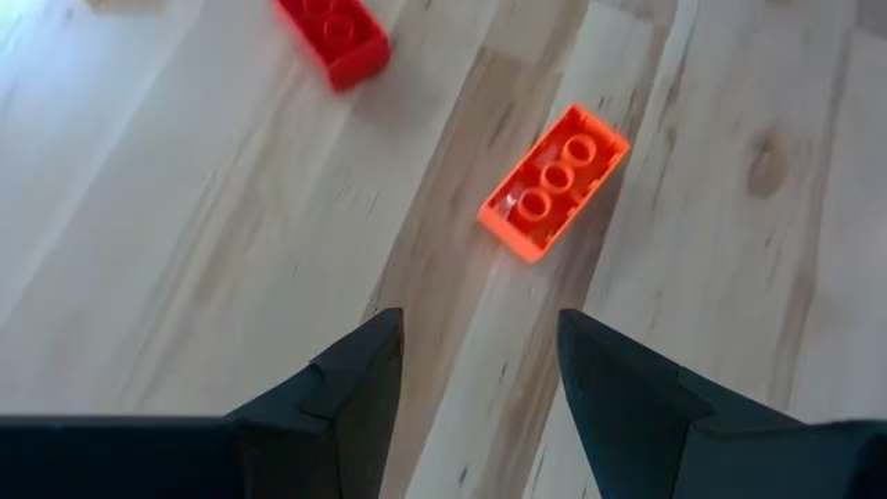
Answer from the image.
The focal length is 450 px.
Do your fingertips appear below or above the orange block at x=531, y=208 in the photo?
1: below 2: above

1

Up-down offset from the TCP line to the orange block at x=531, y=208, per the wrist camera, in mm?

Up: 9 millimeters

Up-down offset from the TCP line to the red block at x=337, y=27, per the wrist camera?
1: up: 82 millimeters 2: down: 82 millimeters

1

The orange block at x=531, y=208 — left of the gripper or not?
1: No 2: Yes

1

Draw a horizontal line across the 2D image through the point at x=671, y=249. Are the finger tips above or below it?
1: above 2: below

2

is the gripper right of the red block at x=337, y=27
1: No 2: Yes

2

